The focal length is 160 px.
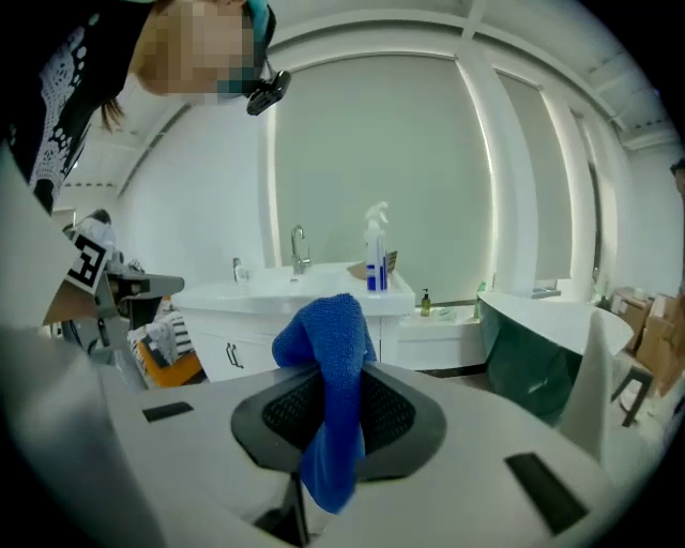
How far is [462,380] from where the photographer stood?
0.854 m

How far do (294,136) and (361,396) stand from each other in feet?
4.639

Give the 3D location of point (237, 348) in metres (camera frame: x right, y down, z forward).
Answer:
(-0.431, 0.287, 0.562)

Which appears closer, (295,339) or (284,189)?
(295,339)

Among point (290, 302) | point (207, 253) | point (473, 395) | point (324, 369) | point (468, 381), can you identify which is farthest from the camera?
point (207, 253)

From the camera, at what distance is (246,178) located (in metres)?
0.882

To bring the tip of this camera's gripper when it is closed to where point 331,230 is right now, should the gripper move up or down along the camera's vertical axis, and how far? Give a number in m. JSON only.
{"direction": "up", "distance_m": 0.363}

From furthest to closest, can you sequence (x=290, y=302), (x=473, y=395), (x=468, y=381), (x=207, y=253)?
(x=207, y=253) → (x=468, y=381) → (x=290, y=302) → (x=473, y=395)

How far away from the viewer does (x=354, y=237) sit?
1009mm

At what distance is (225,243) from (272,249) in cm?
37.6

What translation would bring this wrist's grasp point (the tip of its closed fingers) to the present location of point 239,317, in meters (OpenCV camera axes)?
(-0.366, 0.088, 0.410)

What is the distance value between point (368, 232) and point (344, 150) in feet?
2.783

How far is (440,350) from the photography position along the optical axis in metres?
0.894

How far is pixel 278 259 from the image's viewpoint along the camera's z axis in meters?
1.115

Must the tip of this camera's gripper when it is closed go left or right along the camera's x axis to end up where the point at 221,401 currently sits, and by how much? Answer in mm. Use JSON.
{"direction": "left", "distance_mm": 38}

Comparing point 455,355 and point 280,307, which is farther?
point 455,355

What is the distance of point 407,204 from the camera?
914 millimetres

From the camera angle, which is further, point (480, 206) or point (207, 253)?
point (207, 253)

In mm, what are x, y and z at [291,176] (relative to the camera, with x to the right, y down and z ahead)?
(-354, -710, 985)

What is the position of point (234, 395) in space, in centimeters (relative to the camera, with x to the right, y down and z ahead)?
(-4.3, 4.7, 4.9)

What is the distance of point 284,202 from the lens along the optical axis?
103.6 centimetres

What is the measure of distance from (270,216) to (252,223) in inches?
5.58

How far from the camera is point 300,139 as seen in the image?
0.913m

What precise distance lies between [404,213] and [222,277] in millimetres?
1383

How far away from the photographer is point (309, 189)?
98.7cm

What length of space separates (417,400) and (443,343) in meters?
1.084

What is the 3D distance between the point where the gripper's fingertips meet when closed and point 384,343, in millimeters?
376
